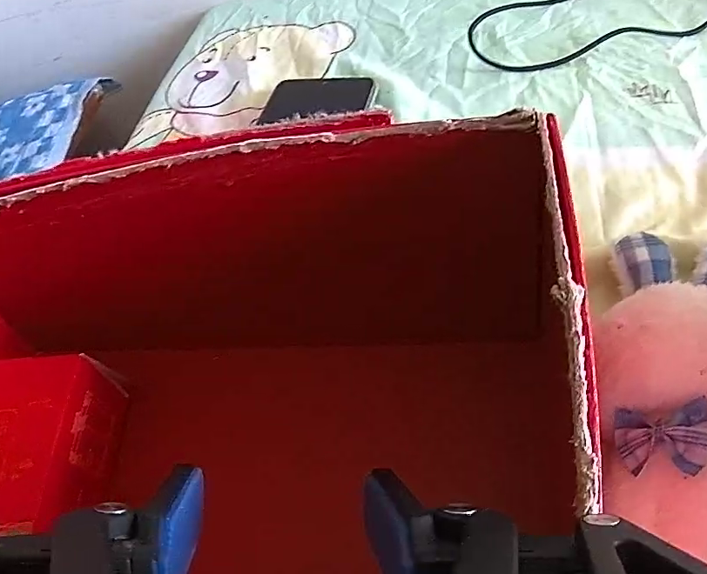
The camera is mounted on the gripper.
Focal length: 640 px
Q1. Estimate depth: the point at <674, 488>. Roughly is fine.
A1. 0.18 m

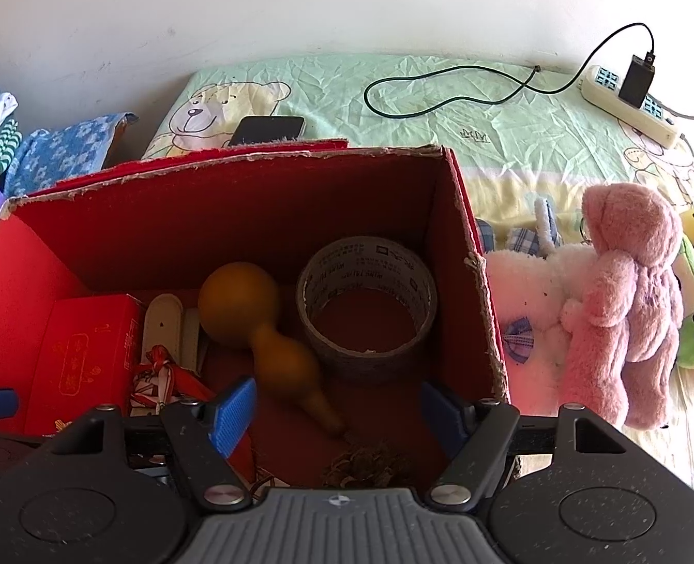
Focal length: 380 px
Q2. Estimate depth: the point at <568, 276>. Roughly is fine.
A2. 0.21 m

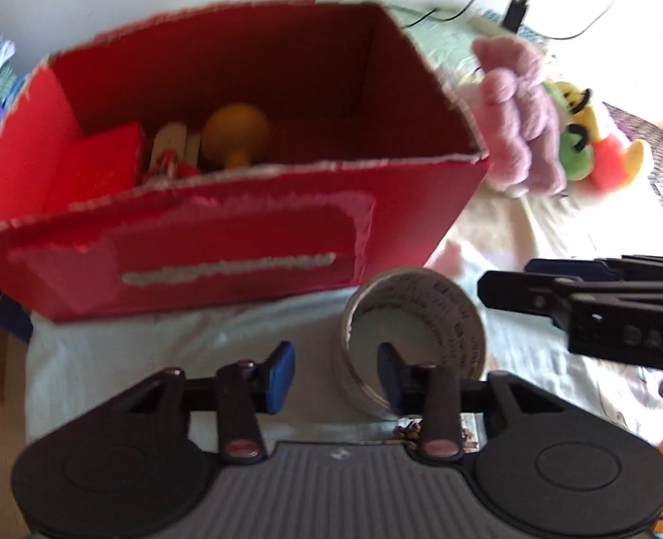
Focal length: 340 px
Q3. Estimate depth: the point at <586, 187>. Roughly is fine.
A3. 0.31 m

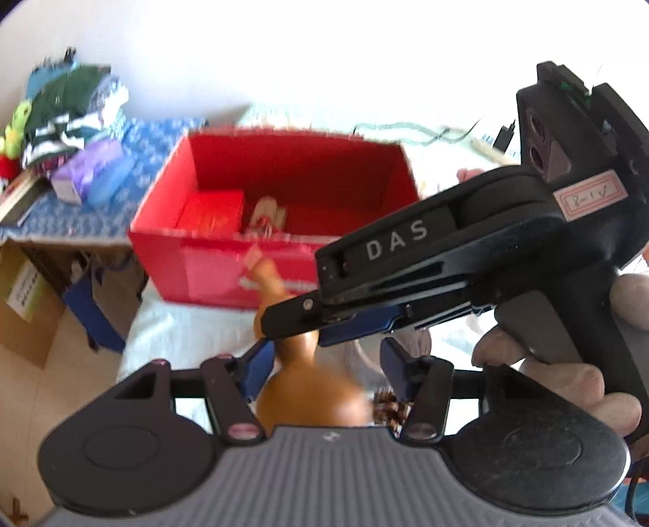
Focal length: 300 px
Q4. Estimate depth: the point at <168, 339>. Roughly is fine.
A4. 0.31 m

